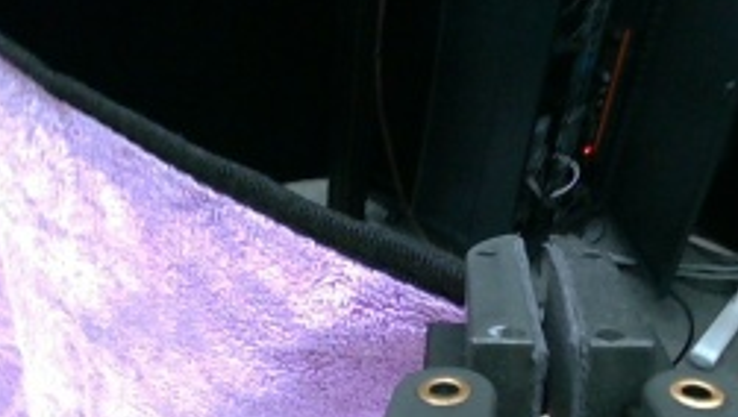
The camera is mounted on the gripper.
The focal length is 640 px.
How big is the depth gap between the spot at (724, 277) and the spot at (468, 101)?
[A] 69.1 centimetres
[B] 46.6 centimetres
Answer: [B] 46.6 centimetres
Let me know the depth of the spot at (95, 27).
[A] 37.3 centimetres
[B] 64.3 centimetres
[C] 110.9 centimetres
[D] 191.2 centimetres
Answer: [C] 110.9 centimetres
What is the depth value of the spot at (416, 295)?
[A] 9.7 centimetres
[B] 15.8 centimetres
Answer: [A] 9.7 centimetres
Depth estimate for the spot at (374, 356), please.
[A] 10.6 centimetres
[B] 5.2 centimetres
Answer: [A] 10.6 centimetres
